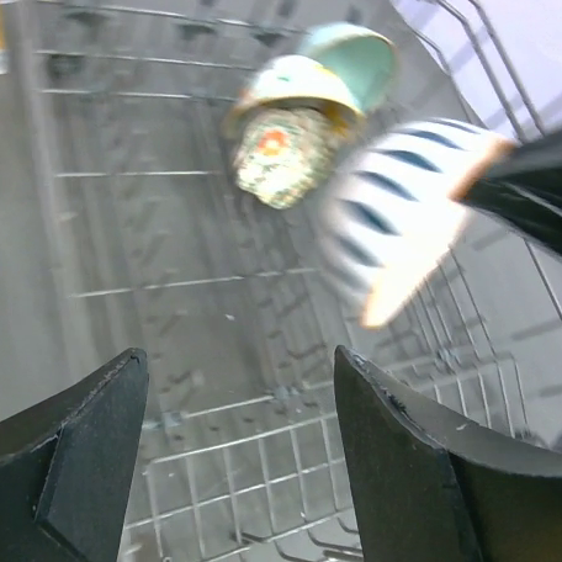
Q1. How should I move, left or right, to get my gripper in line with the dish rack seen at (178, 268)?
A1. left

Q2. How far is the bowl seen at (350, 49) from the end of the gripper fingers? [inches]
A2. 17 inches

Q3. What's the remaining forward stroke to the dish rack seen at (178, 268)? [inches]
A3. 9 inches

